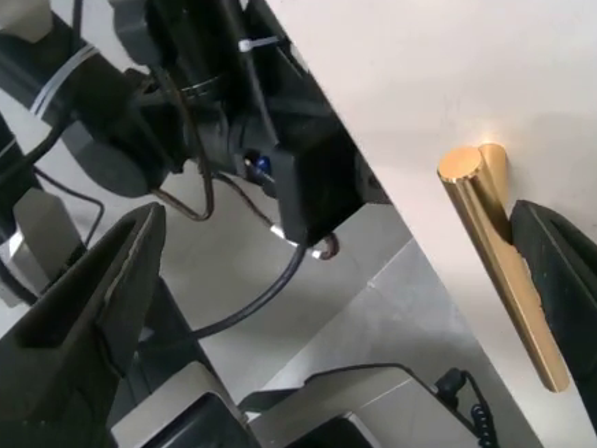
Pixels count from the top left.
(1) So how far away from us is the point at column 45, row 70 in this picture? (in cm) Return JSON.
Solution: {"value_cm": 30.7}
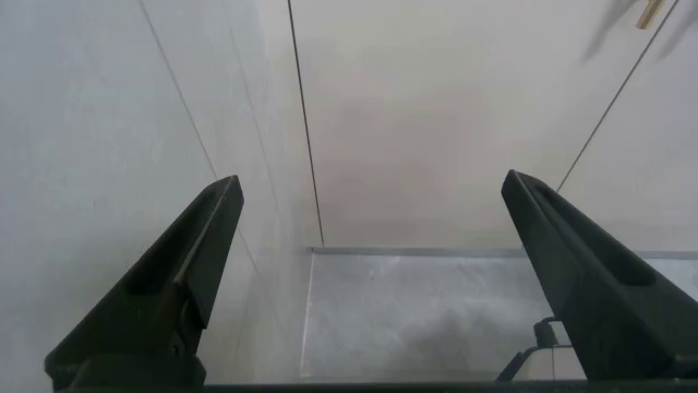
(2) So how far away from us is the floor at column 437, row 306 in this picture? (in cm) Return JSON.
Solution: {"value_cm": 73.2}
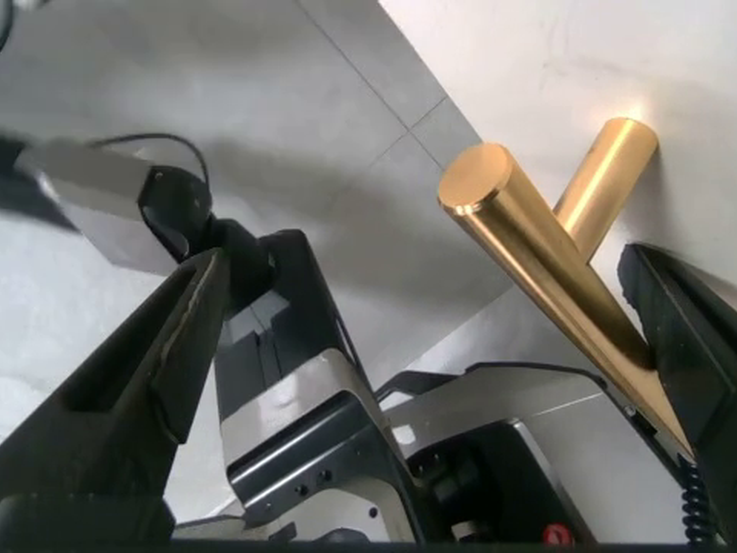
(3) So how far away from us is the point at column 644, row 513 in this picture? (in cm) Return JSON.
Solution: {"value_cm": 46.5}
